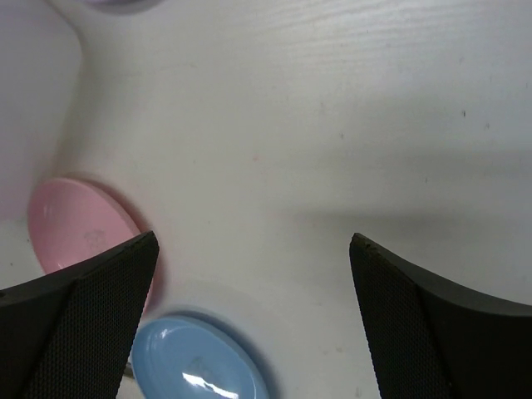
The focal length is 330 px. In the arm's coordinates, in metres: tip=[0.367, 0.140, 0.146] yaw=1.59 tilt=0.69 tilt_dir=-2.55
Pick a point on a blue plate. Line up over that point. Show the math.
Blue plate: pixel (195, 362)
Going straight down, the gripper lands at: (326, 177)
Gap right in the image ~ -0.148 m
Gap up in the image ~ -0.251 m
Image right, in the arm's axes = (cos(yaw), sin(yaw)) = (cos(1.59), sin(1.59)) = (-0.019, 1.000)
Image up, in the arm's axes = (-sin(yaw), cos(yaw)) = (-1.000, -0.019)
Move = gap right * image right + gap up * image up = -0.148 * (-0.019, 1.000) + (-0.251) * (-1.000, -0.019) = (0.254, -0.143) m
New position = tip + move = (0.367, 0.140) + (0.254, -0.143) = (0.621, -0.003) m
Length of the move = sqrt(0.254**2 + (-0.143)**2) = 0.291 m
Lined up before the move (within 0.02 m)? 0.291 >= 0.02, so no
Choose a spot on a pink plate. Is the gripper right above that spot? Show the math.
Pink plate: pixel (79, 224)
Going straight down, the gripper lands at: (326, 177)
Gap right in the image ~ -0.310 m
Gap up in the image ~ -0.093 m
Image right, in the arm's axes = (cos(yaw), sin(yaw)) = (cos(1.59), sin(1.59)) = (-0.019, 1.000)
Image up, in the arm's axes = (-sin(yaw), cos(yaw)) = (-1.000, -0.019)
Move = gap right * image right + gap up * image up = -0.310 * (-0.019, 1.000) + (-0.093) * (-1.000, -0.019) = (0.099, -0.308) m
New position = tip + move = (0.367, 0.140) + (0.099, -0.308) = (0.466, -0.168) m
Length of the move = sqrt(0.099**2 + (-0.308)**2) = 0.324 m
Lined up (within 0.02 m)? 0.324 >= 0.02, so no
